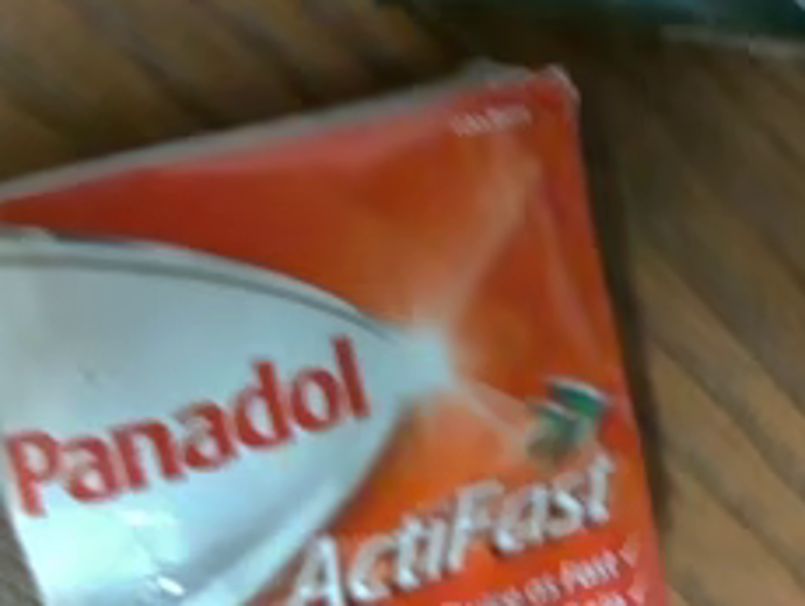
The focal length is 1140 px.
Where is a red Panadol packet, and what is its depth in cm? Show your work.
Pixel: (278, 324)
Endpoints: (35, 584), (624, 380)
Size in pixels = √((624 - 35)² + (584 - 380)²) = 623 px
Real size ≈ 6.7 cm
Distance = focal length × real size / size in pixels = 1140 × 6.7 / 623 = 12.3 cm
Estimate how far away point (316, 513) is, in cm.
12.1
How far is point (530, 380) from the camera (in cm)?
12.6
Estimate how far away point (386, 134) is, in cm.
12.3
